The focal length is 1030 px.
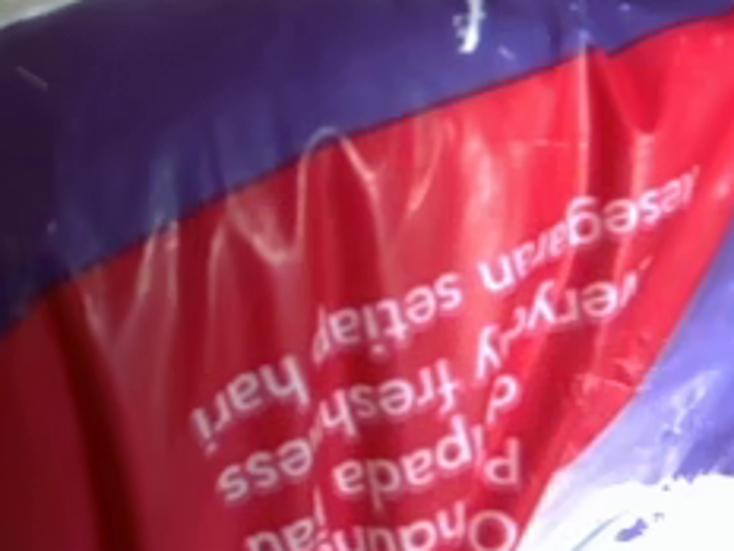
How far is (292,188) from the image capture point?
75 mm

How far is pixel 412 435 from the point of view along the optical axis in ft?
0.241

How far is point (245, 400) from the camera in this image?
0.071 meters

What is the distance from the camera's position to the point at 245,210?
74 millimetres

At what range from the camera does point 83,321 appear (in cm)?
7.0

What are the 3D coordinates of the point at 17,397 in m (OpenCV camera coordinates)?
(-0.025, 0.009, 0.071)

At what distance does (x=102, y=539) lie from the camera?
2.71 inches

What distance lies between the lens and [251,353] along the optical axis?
72 mm

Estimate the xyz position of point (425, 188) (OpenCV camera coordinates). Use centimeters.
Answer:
(0.4, -0.6, 7.8)

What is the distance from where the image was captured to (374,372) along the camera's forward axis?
7.4cm

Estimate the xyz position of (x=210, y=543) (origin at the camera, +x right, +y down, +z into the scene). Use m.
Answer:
(-0.011, 0.018, 0.068)

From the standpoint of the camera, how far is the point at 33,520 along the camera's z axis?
2.75 inches
